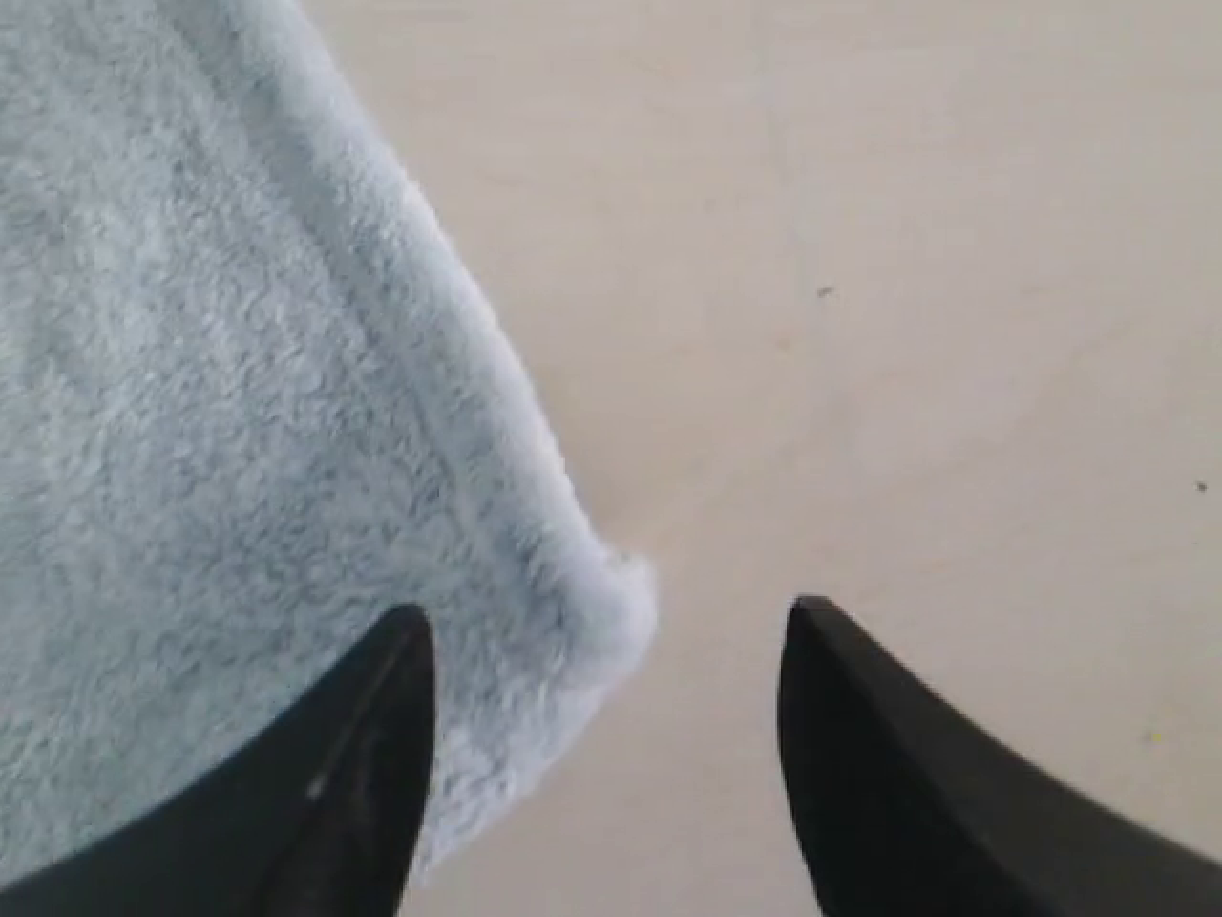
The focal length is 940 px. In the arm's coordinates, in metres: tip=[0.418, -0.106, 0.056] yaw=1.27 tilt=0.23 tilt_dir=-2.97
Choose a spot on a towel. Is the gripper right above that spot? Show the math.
Towel: at (273, 428)
Where the gripper would land: (635, 537)
Offset right in the image ≈ -0.069 m
Offset up in the image ≈ 0.019 m
Image right, in the arm's axes = (cos(yaw), sin(yaw)) = (cos(1.27), sin(1.27)) = (0.296, 0.955)
Image up, in the arm's axes = (-sin(yaw), cos(yaw)) = (-0.955, 0.296)
Move = offset right × image right + offset up × image up = -0.069 × (0.296, 0.955) + 0.019 × (-0.955, 0.296) = (-0.039, -0.060) m
Goal = tip + move = (0.418, -0.106) + (-0.039, -0.060) = (0.379, -0.166) m
Length of the move = √((-0.039)² + (-0.060)²) = 0.072 m
Lined up (within 0.02 m)? 0.072 ≥ 0.02, so no
